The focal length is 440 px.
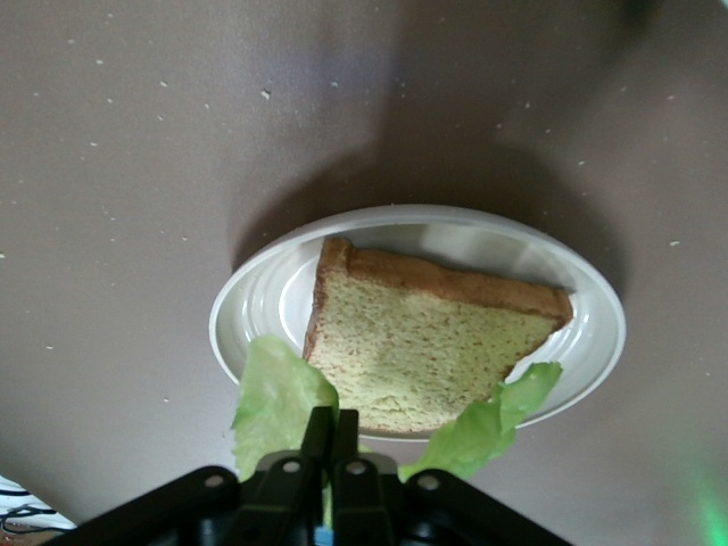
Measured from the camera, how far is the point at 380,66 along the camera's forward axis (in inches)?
5.51

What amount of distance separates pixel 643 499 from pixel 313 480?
19.25 inches

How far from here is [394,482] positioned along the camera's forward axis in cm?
11.7

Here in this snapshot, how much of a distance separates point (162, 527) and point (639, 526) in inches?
24.88

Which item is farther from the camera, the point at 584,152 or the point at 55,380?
the point at 55,380

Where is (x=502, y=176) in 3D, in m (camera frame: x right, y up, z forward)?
(0.052, 0.038, 0.168)

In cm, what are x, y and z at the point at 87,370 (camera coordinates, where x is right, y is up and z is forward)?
(-20.0, -6.8, 31.1)

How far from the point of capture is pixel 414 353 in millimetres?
220

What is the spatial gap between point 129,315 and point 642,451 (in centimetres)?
39.9

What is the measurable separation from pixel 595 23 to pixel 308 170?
0.10m

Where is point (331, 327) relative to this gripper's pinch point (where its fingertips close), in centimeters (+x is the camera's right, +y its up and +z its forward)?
(-0.6, 3.5, 4.3)

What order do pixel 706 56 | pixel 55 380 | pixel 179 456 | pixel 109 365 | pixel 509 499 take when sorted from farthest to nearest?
pixel 509 499 → pixel 179 456 → pixel 55 380 → pixel 109 365 → pixel 706 56

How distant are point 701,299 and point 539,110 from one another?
143 mm

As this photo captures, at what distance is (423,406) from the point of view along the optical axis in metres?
0.26

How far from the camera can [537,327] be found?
199mm

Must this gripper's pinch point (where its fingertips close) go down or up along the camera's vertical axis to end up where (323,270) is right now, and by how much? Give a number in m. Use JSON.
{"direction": "up", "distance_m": 0.062}

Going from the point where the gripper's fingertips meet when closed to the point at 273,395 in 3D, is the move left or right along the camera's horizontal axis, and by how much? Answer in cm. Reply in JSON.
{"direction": "left", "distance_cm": 2.6}

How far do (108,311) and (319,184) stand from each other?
16.2cm

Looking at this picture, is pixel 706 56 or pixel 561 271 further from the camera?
pixel 561 271

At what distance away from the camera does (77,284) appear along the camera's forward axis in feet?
0.78

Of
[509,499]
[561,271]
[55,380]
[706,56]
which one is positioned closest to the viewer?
[706,56]

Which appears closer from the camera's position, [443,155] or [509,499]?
[443,155]

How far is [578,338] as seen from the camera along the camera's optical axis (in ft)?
0.70

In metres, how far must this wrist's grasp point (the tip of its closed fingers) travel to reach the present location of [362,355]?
0.06

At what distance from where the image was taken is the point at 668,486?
0.42 metres

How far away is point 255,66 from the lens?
142mm

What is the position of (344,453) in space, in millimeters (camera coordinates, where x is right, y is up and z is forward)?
(-7, -52, 128)
